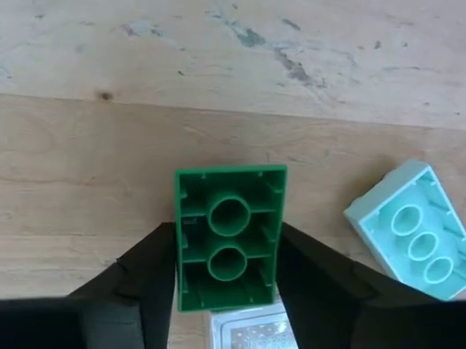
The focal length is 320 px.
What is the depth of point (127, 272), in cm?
6.9
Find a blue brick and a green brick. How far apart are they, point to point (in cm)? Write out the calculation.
Blue brick: pixel (402, 217), depth ≈ 11.7 cm
Green brick: pixel (229, 198), depth ≈ 8.9 cm
Gap in the image plane ≈ 6.9 cm
Depth gap = 11.7 - 8.9 = 2.8 cm
Distance = √(gap in the image plane² + depth gap²) = √(6.9² + 2.8²) = 7.4 cm
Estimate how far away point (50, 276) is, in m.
0.116
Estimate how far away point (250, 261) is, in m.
0.104
